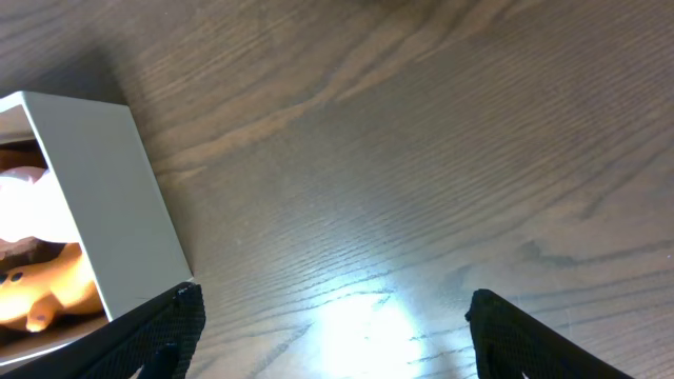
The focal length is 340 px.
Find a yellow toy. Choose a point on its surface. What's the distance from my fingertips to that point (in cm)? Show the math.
Where the fingertips would meet: pixel (333, 313), depth ≈ 9.5 cm
Yellow toy: pixel (47, 288), depth ≈ 29.3 cm
Ahead = object depth - fingertip depth = 29.3 - 9.5 = 19.8 cm
Right of the fingertips ≈ -24.7 cm
Down from the fingertips ≈ 5.3 cm
Total distance = √(ahead² + right² + down²) = √(19.8² + (-24.7)² + 5.3²) = 32.1 cm
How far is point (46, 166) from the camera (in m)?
0.32
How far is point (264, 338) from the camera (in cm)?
34.2
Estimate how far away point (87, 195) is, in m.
0.26
